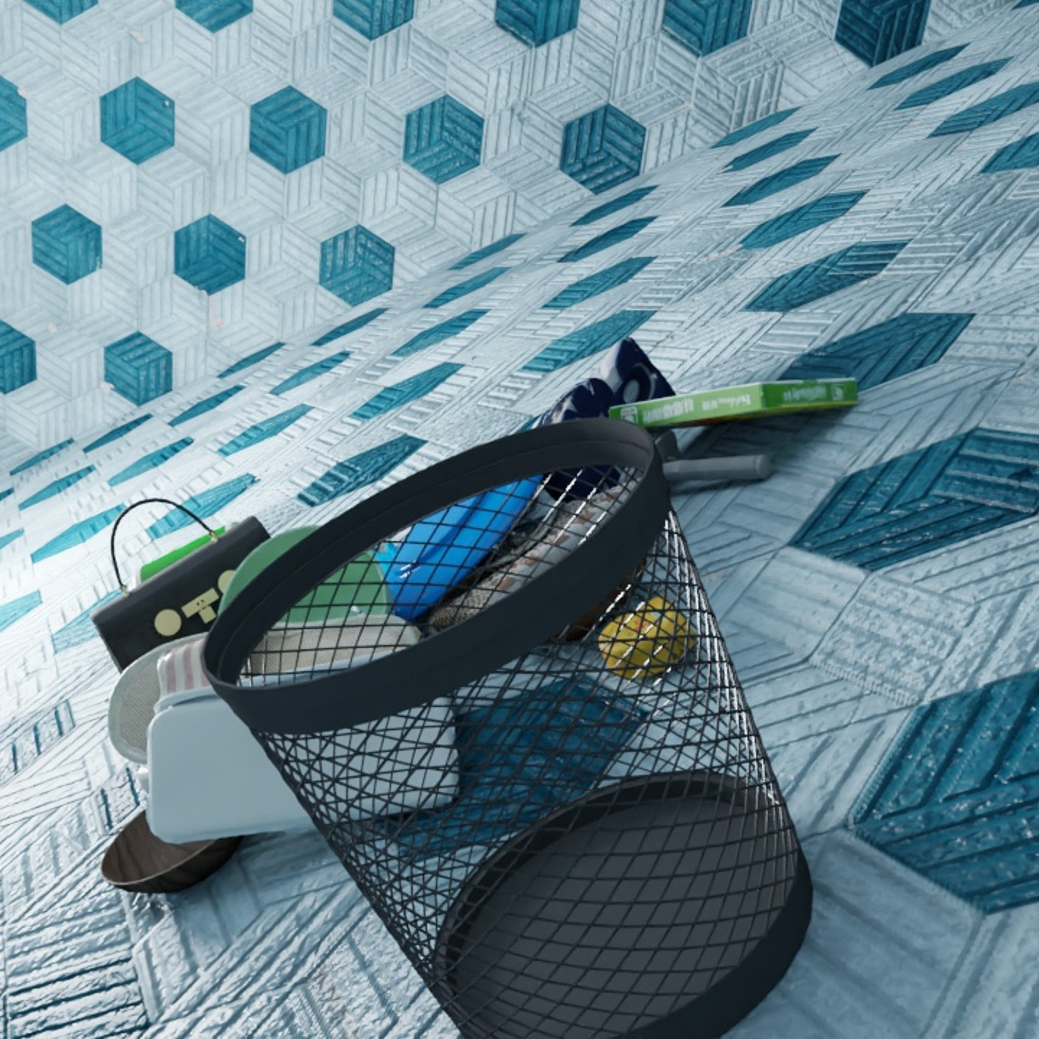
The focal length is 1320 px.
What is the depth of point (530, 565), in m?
1.031
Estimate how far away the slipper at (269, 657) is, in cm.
100.5
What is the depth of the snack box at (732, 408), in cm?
114.5
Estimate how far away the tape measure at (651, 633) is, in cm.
87.6
